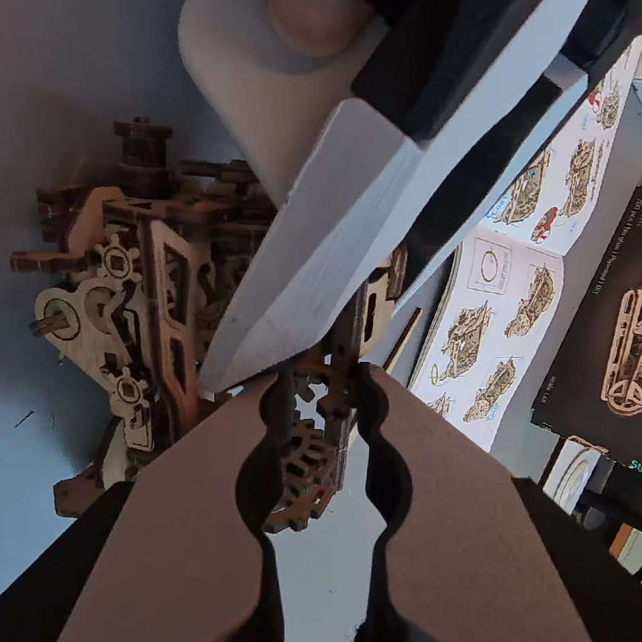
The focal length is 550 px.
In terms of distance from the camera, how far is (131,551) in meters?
0.077

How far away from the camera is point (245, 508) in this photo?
89 millimetres

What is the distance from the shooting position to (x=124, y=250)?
0.123 meters

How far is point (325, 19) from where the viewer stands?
0.340ft

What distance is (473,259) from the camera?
0.292 metres

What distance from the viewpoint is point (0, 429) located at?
154 mm

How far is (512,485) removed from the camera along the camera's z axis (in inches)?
3.53

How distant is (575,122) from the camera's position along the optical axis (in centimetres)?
32.1

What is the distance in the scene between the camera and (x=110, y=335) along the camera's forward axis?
128 millimetres
